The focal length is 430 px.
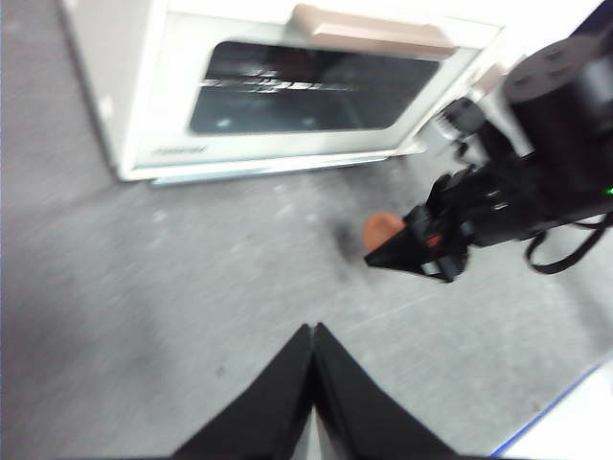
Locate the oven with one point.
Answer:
(288,86)

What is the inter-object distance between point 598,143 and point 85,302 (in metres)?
0.340

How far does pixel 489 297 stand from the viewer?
1.624 ft

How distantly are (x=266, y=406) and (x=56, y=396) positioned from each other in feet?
0.814

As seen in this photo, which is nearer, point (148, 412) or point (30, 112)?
point (148, 412)

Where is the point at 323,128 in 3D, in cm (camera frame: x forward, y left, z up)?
(40.3, -0.9, 9.4)

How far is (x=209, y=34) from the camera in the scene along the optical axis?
0.252 meters

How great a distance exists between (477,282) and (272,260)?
0.251 m

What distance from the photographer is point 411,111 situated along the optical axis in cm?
44.6

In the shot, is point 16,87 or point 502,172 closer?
point 502,172

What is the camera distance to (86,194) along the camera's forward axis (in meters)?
0.345

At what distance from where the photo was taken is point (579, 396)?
0.474m

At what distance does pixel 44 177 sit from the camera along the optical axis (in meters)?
0.336

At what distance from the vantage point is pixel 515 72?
281 millimetres

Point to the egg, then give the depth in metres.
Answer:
(383,229), 0.408 metres

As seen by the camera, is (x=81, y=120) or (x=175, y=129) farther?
(x=81, y=120)

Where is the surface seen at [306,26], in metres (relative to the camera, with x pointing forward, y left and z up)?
(0.258, 0.004, 0.121)

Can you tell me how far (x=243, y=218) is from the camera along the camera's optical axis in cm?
40.0

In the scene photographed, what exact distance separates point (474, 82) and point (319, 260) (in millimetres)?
238
